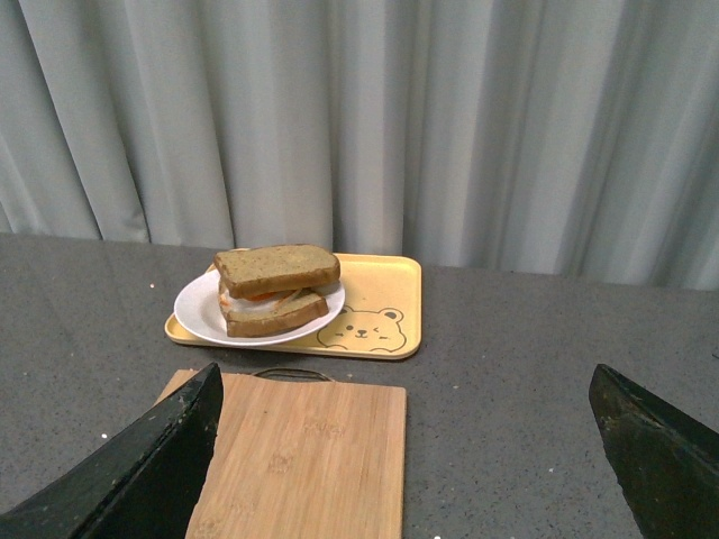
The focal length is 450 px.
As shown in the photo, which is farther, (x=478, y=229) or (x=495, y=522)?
(x=478, y=229)

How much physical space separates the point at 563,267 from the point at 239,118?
52.1 cm

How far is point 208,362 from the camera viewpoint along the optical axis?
503mm

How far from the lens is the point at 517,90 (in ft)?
1.949

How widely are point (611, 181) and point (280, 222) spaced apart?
484 millimetres

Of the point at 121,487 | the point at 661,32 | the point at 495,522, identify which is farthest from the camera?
the point at 661,32

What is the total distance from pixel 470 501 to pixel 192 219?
56.5 cm

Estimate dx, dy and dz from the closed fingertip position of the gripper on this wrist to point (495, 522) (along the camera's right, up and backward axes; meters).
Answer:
(0.096, -0.167, -0.240)

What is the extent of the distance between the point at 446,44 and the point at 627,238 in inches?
14.79

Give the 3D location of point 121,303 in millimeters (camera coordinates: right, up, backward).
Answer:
(-325, -39, -607)

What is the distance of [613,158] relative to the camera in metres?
0.615

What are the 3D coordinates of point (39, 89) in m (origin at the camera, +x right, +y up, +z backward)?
(-0.452, 0.263, -0.626)

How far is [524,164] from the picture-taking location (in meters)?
0.638

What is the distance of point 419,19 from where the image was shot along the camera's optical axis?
0.556 metres

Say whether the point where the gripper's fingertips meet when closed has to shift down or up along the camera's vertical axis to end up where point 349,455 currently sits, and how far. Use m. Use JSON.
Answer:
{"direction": "down", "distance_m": 0.127}

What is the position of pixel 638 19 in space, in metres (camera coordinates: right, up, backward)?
(0.327, 0.300, -0.520)

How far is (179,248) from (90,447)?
40.1 cm

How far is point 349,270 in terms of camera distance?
675mm

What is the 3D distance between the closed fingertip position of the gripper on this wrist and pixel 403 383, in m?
0.382

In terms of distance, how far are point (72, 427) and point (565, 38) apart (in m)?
0.690

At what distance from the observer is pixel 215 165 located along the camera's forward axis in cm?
65.8

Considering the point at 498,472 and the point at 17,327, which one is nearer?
the point at 498,472

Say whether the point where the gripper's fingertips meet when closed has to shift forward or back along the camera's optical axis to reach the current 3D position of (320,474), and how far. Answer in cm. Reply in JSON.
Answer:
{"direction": "forward", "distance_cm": 25.4}

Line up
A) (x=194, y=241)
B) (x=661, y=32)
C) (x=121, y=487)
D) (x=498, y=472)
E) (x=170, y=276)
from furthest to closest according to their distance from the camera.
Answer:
1. (x=194, y=241)
2. (x=170, y=276)
3. (x=661, y=32)
4. (x=498, y=472)
5. (x=121, y=487)

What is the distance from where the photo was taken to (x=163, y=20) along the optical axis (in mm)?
539

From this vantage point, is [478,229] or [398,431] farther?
[478,229]

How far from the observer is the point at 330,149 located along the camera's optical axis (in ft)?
2.134
